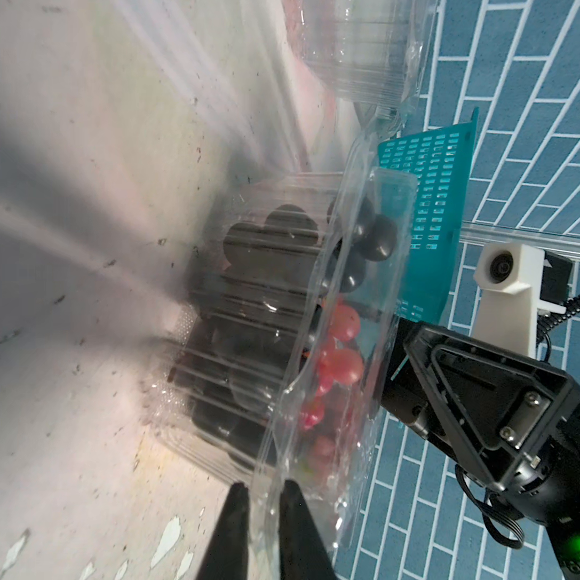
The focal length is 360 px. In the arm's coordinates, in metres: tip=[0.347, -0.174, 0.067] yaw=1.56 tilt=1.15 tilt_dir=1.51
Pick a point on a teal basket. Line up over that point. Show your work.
Teal basket: at (433, 154)
Going straight down, the gripper lands at: (107, 413)
Error right in the picture ~ 0.382 m
Error up in the picture ~ 0.010 m
Picture right, in the arm's axes = (cos(yaw), sin(yaw)) = (cos(1.56), sin(1.56)) = (0.011, 1.000)
Picture up, in the arm's axes = (-sin(yaw), cos(yaw)) = (-1.000, 0.011)
Move = error right * picture right + error up * picture up = 0.382 * (0.011, 1.000) + 0.010 * (-1.000, 0.011) = (-0.006, 0.382) m
New position = tip + move = (0.347, -0.174) + (-0.006, 0.382) = (0.341, 0.208) m
Length of the move = sqrt((-0.006)**2 + 0.382**2) = 0.382 m
Lined up before the move (within 0.02 m)? 0.382 >= 0.02, so no
